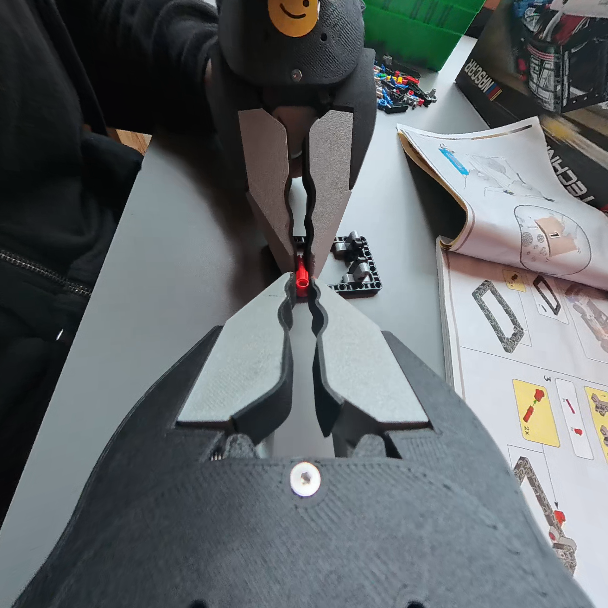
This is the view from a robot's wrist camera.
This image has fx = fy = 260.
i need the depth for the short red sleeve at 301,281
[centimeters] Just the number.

14.6

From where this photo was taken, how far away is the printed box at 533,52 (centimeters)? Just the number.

33.6

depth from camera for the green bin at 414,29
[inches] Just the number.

16.0

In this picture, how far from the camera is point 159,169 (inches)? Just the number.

9.1

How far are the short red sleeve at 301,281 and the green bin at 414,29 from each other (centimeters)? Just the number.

52.7

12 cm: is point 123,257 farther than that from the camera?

Yes.

